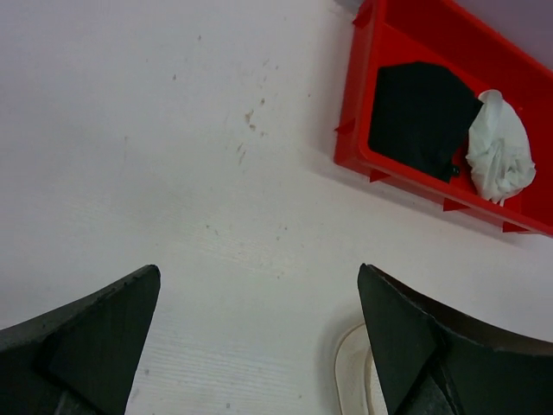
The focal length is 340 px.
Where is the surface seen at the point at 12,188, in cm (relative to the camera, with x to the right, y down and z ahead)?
(-24.5, -1.9, 30.2)

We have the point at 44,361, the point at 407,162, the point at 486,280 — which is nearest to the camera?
the point at 44,361

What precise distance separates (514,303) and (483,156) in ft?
0.862

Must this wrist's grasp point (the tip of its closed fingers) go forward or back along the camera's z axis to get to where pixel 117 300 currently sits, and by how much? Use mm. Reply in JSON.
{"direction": "back", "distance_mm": 43}

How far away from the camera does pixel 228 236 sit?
0.379 meters

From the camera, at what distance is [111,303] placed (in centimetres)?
10.1

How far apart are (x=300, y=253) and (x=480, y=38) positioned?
17.50 inches

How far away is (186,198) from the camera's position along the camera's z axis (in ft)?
1.199

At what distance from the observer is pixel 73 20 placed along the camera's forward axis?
0.344m

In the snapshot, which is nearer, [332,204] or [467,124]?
[332,204]

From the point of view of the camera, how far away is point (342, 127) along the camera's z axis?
0.432 m

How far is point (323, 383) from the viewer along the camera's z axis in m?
0.403

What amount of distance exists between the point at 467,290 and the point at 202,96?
482 millimetres

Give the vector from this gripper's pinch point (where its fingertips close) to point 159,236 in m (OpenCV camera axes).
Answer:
(-0.119, 0.003, 0.201)

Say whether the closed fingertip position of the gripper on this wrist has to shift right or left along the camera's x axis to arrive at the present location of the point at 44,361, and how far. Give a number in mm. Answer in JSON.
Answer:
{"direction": "left", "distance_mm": 43}

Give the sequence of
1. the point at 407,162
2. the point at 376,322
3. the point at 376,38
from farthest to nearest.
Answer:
1. the point at 407,162
2. the point at 376,38
3. the point at 376,322

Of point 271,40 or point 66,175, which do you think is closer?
point 66,175

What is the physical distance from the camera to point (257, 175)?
15.92 inches

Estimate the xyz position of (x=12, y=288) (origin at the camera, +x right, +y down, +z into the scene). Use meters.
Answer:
(-0.237, 0.068, 0.292)

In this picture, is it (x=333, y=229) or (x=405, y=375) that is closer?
(x=405, y=375)

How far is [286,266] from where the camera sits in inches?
15.89

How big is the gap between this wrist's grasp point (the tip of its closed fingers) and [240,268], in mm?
239

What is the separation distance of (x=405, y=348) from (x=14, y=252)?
339 mm

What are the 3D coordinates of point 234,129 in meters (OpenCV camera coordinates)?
(-0.057, -0.096, 0.401)

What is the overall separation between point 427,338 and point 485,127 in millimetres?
538

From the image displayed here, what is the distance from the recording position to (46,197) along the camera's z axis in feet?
1.023

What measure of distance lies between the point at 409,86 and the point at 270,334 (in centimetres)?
38.2
